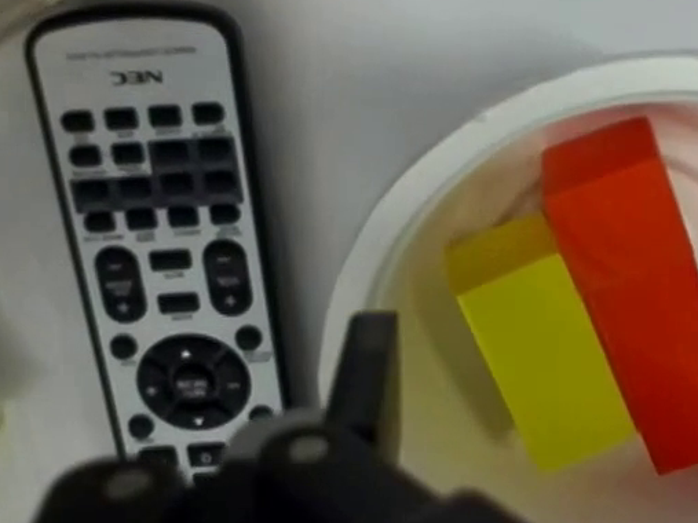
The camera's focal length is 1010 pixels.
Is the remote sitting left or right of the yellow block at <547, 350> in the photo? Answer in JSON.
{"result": "left"}
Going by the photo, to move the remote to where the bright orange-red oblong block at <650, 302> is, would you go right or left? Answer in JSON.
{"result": "right"}
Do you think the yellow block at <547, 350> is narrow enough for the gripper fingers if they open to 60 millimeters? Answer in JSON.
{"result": true}
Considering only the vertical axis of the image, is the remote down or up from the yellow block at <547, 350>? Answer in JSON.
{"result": "up"}
